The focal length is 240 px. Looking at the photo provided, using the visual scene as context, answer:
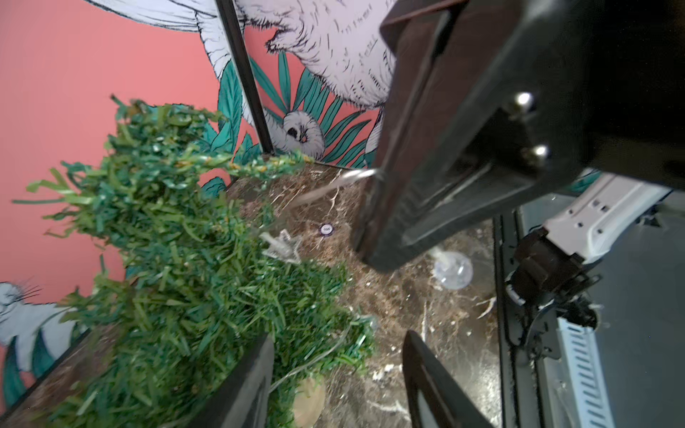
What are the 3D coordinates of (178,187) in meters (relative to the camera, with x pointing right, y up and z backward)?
(-0.068, 0.008, -0.104)

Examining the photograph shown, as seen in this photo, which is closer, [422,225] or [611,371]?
[422,225]

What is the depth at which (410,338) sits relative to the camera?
8.9cm

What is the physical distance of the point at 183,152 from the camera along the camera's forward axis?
9.9 centimetres

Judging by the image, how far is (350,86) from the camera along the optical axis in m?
0.64

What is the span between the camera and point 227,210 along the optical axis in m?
0.14

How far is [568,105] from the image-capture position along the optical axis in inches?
2.46

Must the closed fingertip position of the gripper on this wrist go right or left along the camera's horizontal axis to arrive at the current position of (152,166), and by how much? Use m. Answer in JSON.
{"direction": "left", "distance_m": 0.071}

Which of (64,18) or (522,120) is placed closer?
(522,120)

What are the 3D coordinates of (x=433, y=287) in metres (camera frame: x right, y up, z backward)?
(0.188, -0.145, -0.466)

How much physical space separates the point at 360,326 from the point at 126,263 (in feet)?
0.56

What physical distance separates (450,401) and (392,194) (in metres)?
0.05

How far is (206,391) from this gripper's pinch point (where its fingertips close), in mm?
89

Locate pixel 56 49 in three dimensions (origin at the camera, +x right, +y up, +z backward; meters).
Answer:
(-0.455, 0.240, -0.388)

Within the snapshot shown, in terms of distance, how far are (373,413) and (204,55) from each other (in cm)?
80.3

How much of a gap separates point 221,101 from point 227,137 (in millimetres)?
94

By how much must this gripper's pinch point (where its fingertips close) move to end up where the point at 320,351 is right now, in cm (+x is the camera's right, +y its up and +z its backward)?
(-1.3, -5.6, -9.4)

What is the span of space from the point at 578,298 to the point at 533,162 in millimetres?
530

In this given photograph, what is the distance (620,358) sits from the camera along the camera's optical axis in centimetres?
36.4

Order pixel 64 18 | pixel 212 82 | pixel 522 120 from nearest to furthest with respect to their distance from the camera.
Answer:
pixel 522 120 < pixel 64 18 < pixel 212 82

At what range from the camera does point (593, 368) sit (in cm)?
35.9

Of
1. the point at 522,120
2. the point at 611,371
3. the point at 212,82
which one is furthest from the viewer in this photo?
the point at 212,82

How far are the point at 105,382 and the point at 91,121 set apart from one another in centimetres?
52.4

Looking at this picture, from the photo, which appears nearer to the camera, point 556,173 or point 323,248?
point 556,173

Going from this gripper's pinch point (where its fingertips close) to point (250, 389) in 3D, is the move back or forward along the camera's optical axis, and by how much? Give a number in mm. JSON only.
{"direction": "back", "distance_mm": 23}

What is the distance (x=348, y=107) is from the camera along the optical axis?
0.68m

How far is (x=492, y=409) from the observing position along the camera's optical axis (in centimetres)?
34.0
